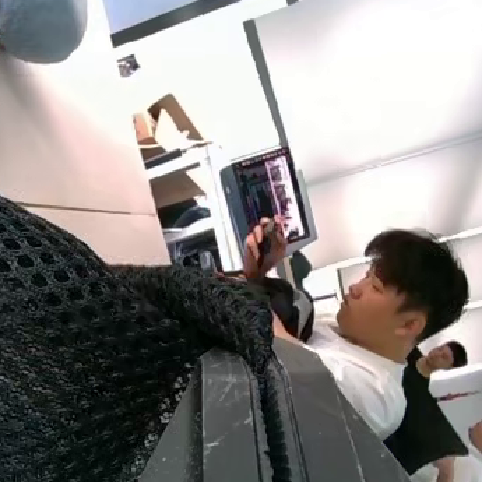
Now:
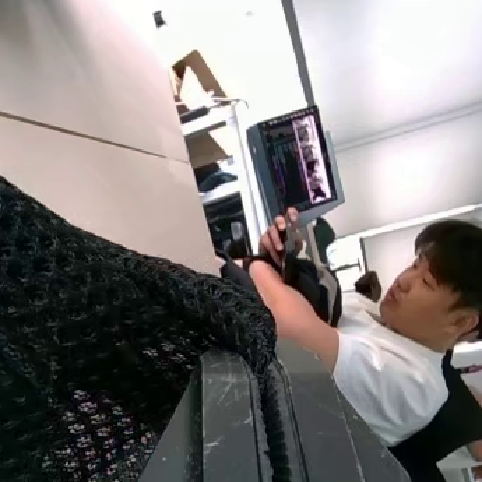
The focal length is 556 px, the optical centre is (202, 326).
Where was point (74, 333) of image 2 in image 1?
on the gripper
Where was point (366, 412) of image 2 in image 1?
hidden
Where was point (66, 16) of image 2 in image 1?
[29, 91]
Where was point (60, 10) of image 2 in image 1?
[23, 86]
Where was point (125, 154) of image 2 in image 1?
[88, 217]
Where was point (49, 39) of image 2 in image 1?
[11, 117]
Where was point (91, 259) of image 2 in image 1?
on the gripper
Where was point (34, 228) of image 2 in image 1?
on the gripper
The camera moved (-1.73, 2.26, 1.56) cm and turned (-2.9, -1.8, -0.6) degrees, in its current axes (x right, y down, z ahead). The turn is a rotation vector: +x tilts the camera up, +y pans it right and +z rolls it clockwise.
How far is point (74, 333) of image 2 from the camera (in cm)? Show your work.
Same point in image 1: it moves with the camera, so can't triangulate
Depth ≈ 9.5 cm
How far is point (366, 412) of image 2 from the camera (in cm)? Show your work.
Same point in image 1: hidden, so can't triangulate
Depth ≈ 93.3 cm
